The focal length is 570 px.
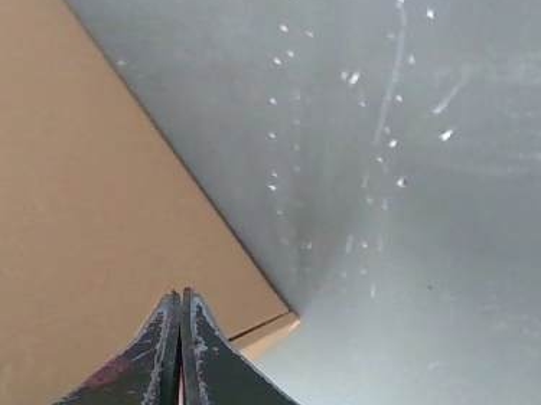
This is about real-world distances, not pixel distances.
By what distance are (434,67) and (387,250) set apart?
0.218ft

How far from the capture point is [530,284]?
18.9cm

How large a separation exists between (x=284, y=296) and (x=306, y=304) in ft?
0.037

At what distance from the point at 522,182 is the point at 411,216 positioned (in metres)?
0.038

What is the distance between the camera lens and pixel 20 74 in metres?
0.235

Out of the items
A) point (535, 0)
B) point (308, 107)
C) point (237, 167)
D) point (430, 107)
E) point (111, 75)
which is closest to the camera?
point (535, 0)

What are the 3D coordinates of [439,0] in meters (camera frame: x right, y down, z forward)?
(0.054, -0.065, 0.193)

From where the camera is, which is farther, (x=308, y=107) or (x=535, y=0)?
(x=308, y=107)

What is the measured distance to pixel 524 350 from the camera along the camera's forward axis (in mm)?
193

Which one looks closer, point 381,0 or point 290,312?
point 381,0

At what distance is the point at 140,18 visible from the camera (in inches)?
10.83

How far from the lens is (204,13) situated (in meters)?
0.251

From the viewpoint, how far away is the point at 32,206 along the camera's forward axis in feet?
0.625

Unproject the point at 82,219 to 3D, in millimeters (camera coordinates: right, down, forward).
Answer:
(-69, 6, 203)

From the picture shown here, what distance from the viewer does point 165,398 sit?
7.9 cm

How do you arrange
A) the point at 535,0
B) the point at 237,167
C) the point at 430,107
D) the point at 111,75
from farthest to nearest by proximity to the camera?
the point at 111,75
the point at 237,167
the point at 430,107
the point at 535,0

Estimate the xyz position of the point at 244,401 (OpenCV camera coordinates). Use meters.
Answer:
(-0.004, 0.028, 0.080)

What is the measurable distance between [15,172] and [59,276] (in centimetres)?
4.5

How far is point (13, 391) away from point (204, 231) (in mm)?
116

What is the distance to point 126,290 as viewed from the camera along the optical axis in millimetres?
194

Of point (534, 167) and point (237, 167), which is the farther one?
point (237, 167)

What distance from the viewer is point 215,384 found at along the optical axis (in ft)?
0.282
